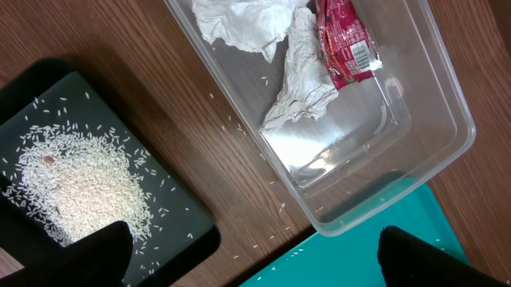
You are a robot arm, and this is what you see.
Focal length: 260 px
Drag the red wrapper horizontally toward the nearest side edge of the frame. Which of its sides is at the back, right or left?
Left
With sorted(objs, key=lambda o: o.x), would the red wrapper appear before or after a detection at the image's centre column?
After
